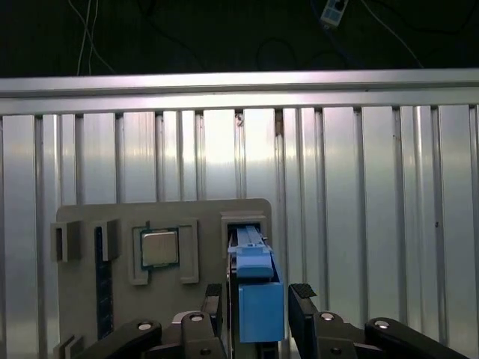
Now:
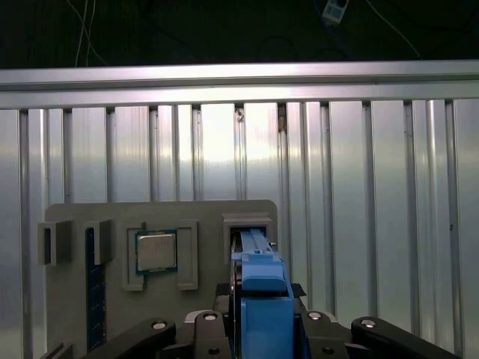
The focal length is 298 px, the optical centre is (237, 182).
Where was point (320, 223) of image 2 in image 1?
[314, 220]
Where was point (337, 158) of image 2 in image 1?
[330, 160]
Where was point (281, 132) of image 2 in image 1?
[278, 135]
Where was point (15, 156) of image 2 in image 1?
[30, 159]
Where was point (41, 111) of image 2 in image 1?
[55, 116]
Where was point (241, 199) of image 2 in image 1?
[240, 198]
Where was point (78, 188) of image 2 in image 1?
[88, 188]
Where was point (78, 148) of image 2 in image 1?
[88, 151]
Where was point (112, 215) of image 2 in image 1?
[118, 214]
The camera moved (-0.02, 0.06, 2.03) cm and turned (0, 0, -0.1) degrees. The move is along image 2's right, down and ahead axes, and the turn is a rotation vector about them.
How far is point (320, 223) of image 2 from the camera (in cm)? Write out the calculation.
Same point in image 1: (314, 220)
Lens distortion: small
Without the rotation = (314, 220) rotated by (0, 0, 0.1) degrees = (314, 220)
Parallax in x = 314 − 320 = -6 px, too small to triangulate
Estimated depth ≈ 27.7 cm
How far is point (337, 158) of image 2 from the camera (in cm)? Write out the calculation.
Same point in image 1: (330, 160)
Lens distortion: small
Without the rotation = (330, 160) rotated by (0, 0, 0.1) degrees = (330, 160)
Parallax in x = 330 − 337 = -7 px, too small to triangulate
Estimated depth ≈ 27.9 cm
